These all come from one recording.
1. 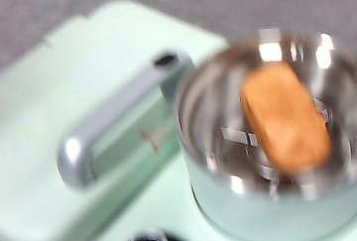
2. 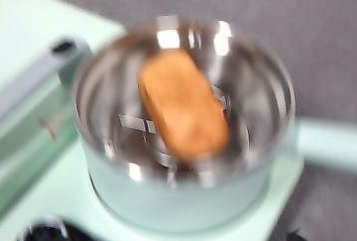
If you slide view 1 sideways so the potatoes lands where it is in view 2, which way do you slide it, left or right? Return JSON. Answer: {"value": "left"}
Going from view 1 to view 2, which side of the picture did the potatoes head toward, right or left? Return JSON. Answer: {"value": "left"}
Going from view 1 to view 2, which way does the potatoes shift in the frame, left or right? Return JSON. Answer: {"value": "left"}
